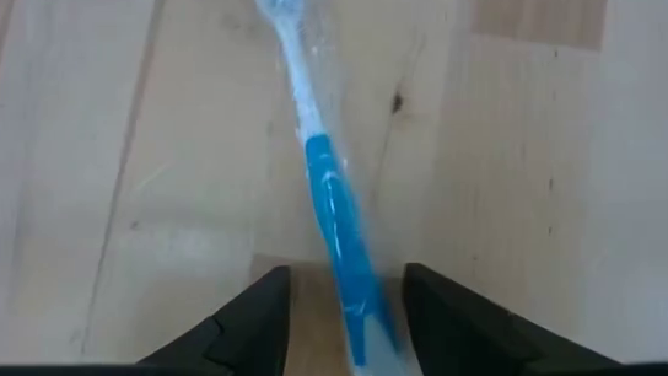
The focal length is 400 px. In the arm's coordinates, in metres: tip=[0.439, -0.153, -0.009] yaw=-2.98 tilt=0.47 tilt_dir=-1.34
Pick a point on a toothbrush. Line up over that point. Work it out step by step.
Toothbrush: pixel (377, 363)
Going straight down, the gripper lands at: (352, 277)
Error right in the image: about 0.006 m
Error up in the image: about -0.022 m
Image right, in the arm's axes = (cos(yaw), sin(yaw)) = (cos(-2.98), sin(-2.98)) = (-0.987, -0.161)
Image up, in the arm's axes = (-sin(yaw), cos(yaw)) = (0.161, -0.987)
Move = error right * image right + error up * image up = 0.006 * (-0.987, -0.161) + (-0.022) * (0.161, -0.987) = (-0.009, 0.021) m
New position = tip + move = (0.439, -0.153) + (-0.009, 0.021) = (0.430, -0.132) m
Distance to move = sqrt((-0.009)^2 + 0.021^2) = 0.023 m
Lined up to begin with (within 0.02 m)? 0.023 >= 0.02, so no
